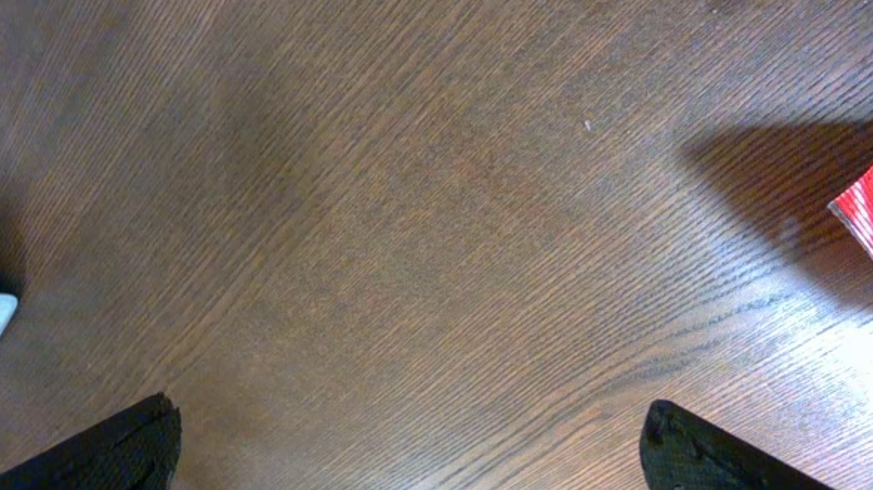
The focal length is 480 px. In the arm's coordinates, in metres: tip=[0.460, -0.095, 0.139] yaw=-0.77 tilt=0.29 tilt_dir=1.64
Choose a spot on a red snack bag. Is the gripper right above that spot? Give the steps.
Red snack bag: at (860, 205)
Spot straight below the gripper: (474, 250)
Error right in the picture ≈ 0.127 m
Error up in the picture ≈ 0.034 m
Picture right, in the arm's axes = (cos(yaw), sin(yaw)) = (cos(-0.77), sin(-0.77)) = (0.718, -0.696)
Picture up, in the arm's axes = (-sin(yaw), cos(yaw)) = (0.696, 0.718)
Move = error right × picture right + error up × picture up = 0.127 × (0.718, -0.696) + 0.034 × (0.696, 0.718) = (0.115, -0.064) m
New position = tip + move = (0.460, -0.095) + (0.115, -0.064) = (0.575, -0.159) m
Distance to move = √(0.115² + (-0.064)²) = 0.132 m
Lined up (within 0.02 m)? 0.132 ≥ 0.02, so no
